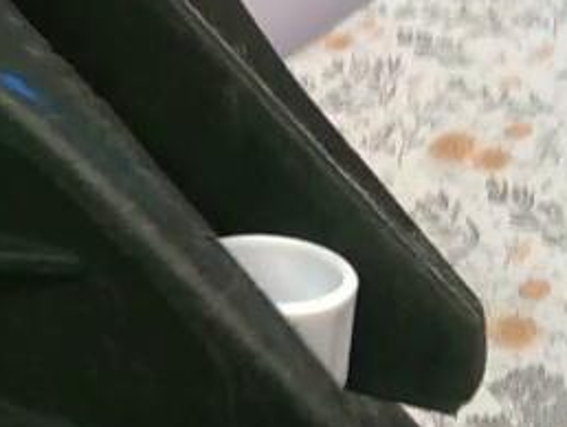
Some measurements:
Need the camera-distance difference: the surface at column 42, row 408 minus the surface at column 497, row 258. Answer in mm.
My estimate is -531 millimetres.
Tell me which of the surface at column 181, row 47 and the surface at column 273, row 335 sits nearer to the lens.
The surface at column 273, row 335 is nearer the lens.
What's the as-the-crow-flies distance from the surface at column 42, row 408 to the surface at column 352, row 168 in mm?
That's roughly 46 millimetres.
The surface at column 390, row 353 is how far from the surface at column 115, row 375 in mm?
About 34 millimetres, straight-line.
